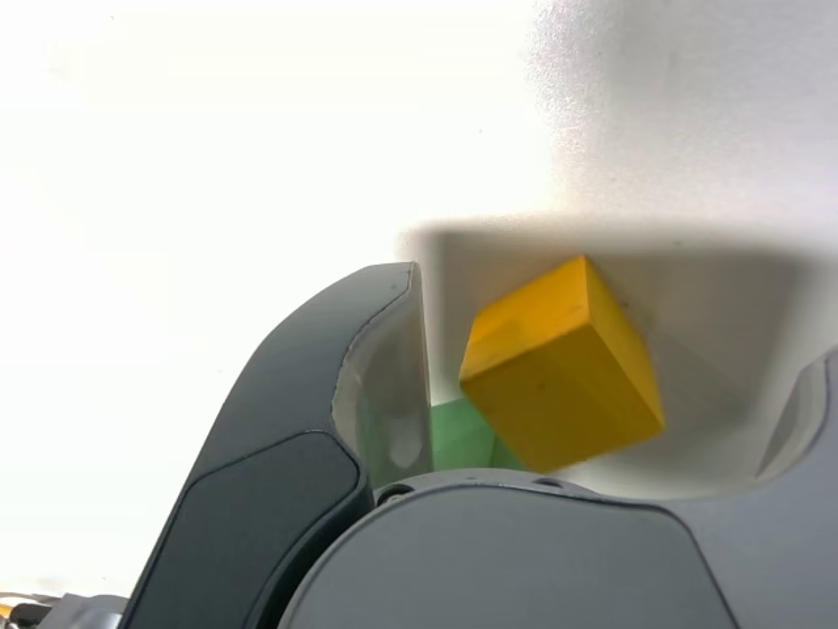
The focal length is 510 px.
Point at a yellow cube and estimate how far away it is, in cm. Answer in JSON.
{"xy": [557, 372], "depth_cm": 13.1}
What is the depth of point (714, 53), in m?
0.121
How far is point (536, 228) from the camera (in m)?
0.154
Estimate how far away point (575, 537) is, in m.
0.054
